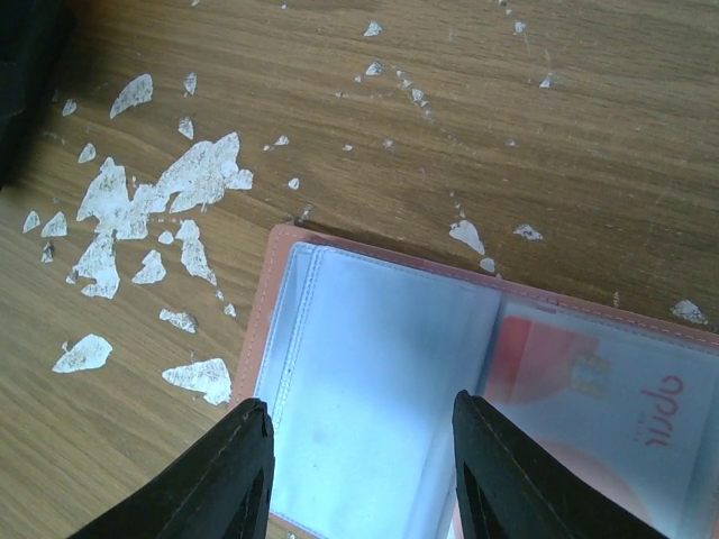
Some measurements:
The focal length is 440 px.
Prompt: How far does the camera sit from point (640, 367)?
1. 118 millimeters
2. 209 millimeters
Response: 1. 118 millimeters

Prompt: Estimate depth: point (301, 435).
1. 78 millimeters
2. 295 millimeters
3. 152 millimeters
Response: 3. 152 millimeters

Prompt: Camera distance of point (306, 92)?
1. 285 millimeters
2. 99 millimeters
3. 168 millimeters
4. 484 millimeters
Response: 3. 168 millimeters

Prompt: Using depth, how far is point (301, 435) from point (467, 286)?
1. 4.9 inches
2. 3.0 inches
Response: 2. 3.0 inches

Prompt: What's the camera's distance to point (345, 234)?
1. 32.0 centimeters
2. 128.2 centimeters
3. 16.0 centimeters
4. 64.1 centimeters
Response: 3. 16.0 centimeters

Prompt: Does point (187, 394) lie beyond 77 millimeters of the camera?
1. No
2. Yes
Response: 2. Yes

